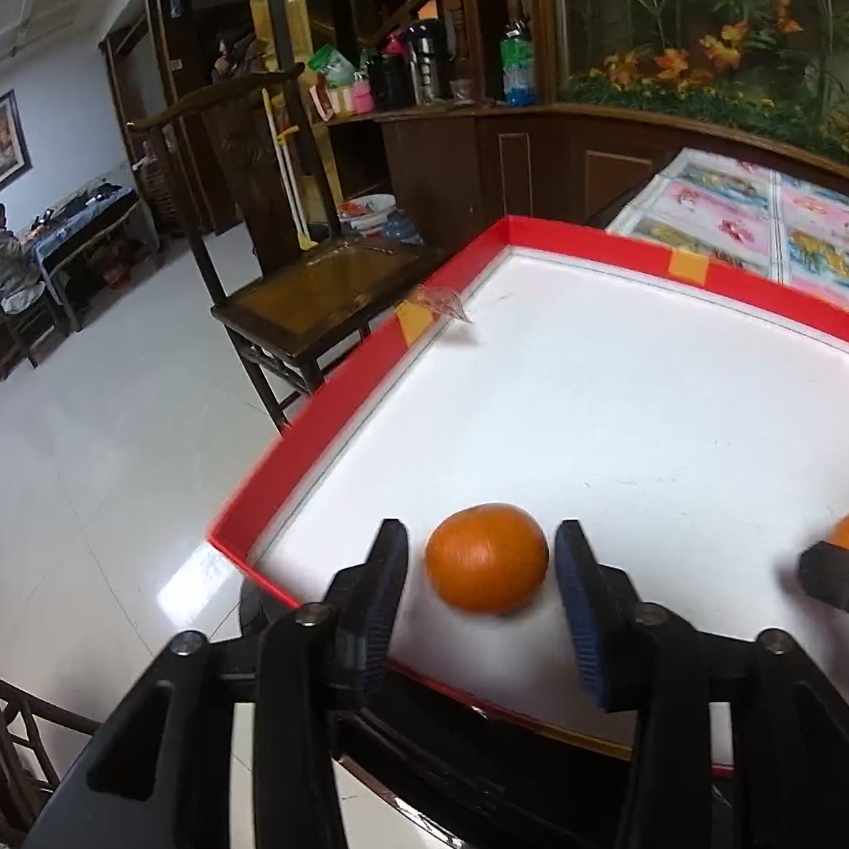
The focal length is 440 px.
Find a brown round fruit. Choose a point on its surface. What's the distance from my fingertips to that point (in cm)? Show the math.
Where the fingertips would meet: at (480, 531), depth ≈ 13.1 cm
Brown round fruit: at (487, 557), depth ≈ 10.8 cm
Ahead = object depth - fingertip depth = 10.8 - 13.1 = -2.3 cm
Right of the fingertips ≈ 0.2 cm
Down from the fingertips ≈ 0.1 cm
Straight-line distance = √(ahead² + right² + down²) = √((-2.3)² + 0.2² + 0.1²) = 2.3 cm
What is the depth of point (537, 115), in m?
1.20
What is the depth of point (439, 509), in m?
0.16
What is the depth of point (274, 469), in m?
0.14
